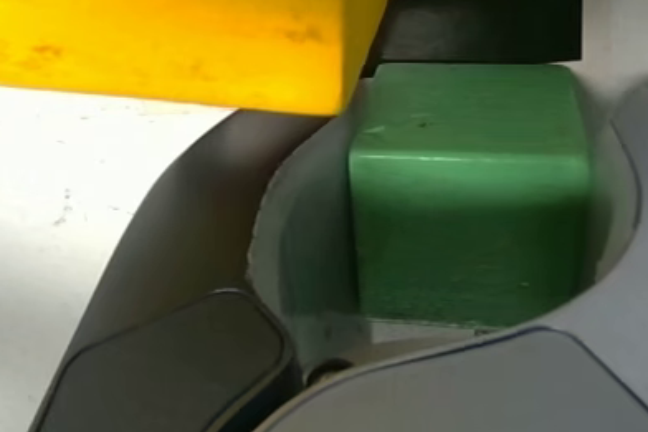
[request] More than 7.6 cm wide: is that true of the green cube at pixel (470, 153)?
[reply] No.
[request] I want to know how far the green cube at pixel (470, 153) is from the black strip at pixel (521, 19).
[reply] Around 4.3 cm.
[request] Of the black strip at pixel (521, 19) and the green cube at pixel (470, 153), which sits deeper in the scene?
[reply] The black strip.
